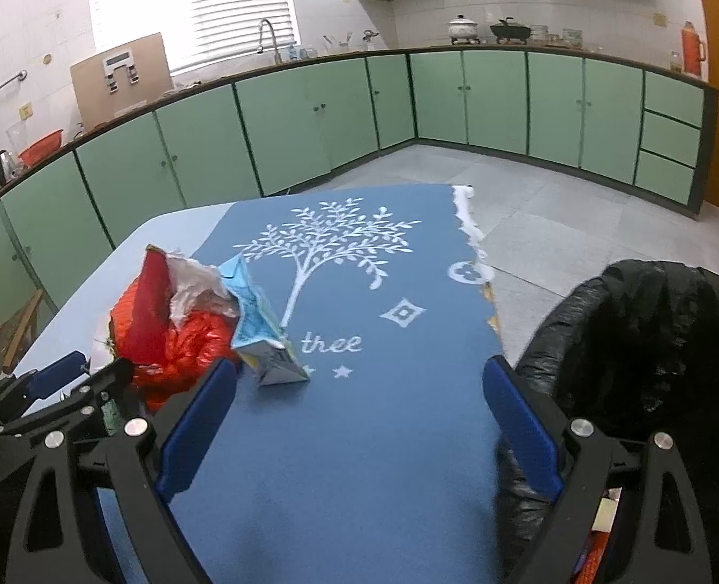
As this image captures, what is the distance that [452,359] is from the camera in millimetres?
201

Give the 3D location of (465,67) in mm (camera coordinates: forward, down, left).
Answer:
(1678, -1442, -693)

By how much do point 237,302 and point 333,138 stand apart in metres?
1.886

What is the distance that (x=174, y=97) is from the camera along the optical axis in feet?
3.807

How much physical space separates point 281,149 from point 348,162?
20.08 inches

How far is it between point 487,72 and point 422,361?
2.116 meters

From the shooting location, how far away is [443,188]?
407 mm

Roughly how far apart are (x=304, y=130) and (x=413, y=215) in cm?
162.2

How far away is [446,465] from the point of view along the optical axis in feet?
0.489

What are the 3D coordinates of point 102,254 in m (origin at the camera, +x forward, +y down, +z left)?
(1.217, -0.157, 1.237)

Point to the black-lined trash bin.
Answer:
(681, 351)

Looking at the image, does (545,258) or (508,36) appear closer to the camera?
(545,258)

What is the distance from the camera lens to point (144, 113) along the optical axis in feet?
3.612

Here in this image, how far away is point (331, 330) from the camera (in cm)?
24.4

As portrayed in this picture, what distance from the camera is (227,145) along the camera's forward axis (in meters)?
1.462

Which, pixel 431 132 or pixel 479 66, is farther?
pixel 431 132

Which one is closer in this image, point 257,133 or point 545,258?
point 545,258

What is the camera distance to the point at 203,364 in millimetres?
195
